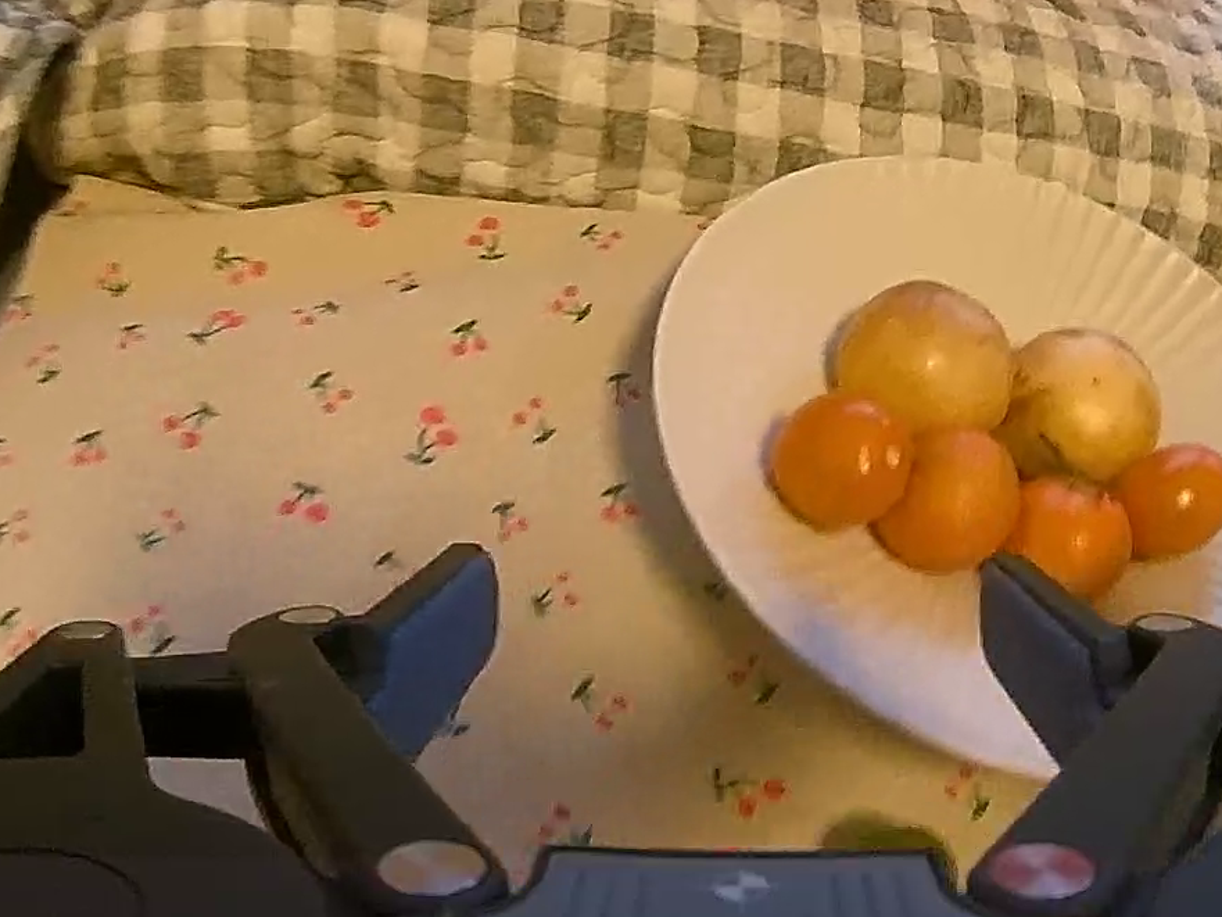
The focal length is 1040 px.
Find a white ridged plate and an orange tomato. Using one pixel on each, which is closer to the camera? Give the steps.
White ridged plate: at (758, 298), depth ≈ 29.4 cm
Orange tomato: at (835, 455), depth ≈ 24.3 cm
Depths: 24.3 < 29.4
Closer to the camera: orange tomato
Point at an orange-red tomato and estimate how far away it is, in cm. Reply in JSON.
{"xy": [1182, 493], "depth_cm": 26.6}
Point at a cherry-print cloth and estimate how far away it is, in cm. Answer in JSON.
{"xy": [211, 418], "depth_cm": 26.6}
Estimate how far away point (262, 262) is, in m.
0.306
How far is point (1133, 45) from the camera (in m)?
0.404
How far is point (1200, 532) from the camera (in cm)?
26.6
